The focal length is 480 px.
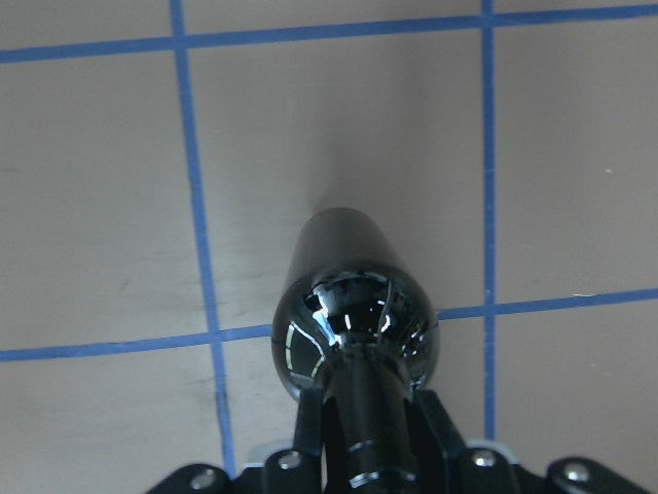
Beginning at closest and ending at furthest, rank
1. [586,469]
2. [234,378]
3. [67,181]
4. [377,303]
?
[586,469], [377,303], [67,181], [234,378]

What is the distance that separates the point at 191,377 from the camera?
415 mm

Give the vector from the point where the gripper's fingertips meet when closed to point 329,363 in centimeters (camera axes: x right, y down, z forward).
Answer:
(-1.3, -1.3, 2.2)

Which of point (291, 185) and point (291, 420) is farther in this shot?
point (291, 420)

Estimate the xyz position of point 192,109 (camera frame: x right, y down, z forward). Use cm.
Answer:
(-11.1, -10.7, 37.4)

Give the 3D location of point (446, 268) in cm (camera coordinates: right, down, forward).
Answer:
(9.7, 1.9, 40.9)

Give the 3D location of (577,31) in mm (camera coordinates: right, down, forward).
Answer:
(195, -171, 378)

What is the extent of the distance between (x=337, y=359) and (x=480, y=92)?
289 millimetres

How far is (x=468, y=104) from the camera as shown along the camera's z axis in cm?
38.5

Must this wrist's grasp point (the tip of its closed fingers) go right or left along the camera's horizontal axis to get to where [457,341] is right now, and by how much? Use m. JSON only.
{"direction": "right", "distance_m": 0.098}

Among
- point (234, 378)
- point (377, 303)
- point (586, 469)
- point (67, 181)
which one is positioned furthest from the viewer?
point (234, 378)

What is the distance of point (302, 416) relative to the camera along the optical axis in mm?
139

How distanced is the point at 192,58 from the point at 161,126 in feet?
0.189

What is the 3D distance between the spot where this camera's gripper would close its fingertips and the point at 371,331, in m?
0.038

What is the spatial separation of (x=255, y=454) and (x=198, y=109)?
0.303 m

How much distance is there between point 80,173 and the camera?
0.378 metres

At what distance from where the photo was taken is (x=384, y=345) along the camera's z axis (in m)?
0.186

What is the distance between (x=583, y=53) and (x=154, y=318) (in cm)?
41.5

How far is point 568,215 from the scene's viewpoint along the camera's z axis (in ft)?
1.333

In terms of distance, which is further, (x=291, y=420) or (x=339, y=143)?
(x=291, y=420)

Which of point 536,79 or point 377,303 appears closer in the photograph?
point 377,303

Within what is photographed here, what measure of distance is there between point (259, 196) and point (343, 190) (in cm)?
6.9

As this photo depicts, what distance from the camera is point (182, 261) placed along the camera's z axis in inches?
15.58

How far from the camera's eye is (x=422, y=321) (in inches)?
8.17

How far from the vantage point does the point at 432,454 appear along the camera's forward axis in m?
0.129

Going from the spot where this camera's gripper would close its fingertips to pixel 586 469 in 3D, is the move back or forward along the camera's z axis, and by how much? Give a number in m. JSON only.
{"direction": "back", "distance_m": 0.056}

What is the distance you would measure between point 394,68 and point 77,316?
33.1 cm
